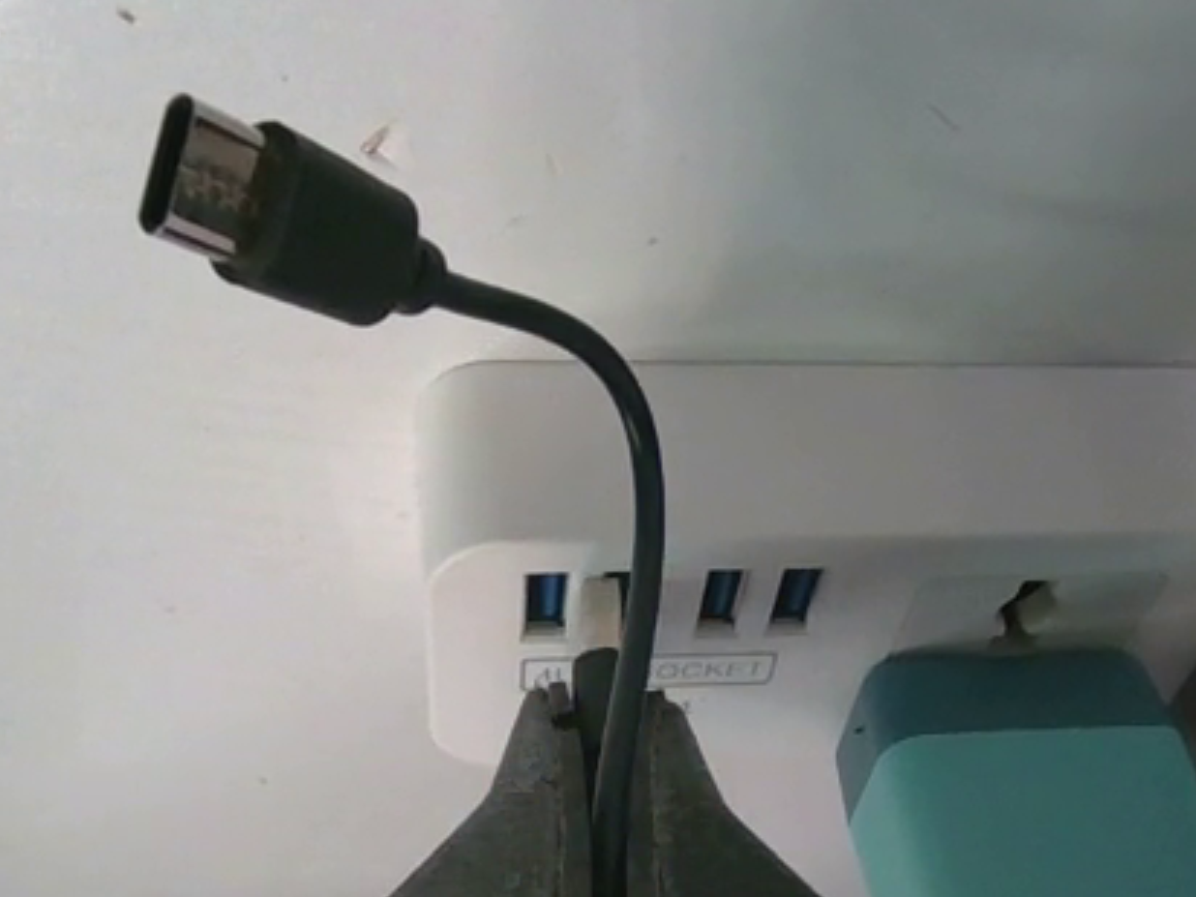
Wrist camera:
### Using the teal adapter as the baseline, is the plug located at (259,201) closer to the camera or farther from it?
Closer.

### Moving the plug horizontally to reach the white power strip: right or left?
Right.

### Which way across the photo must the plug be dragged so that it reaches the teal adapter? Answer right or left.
Right.

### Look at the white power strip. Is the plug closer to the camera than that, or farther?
Closer.

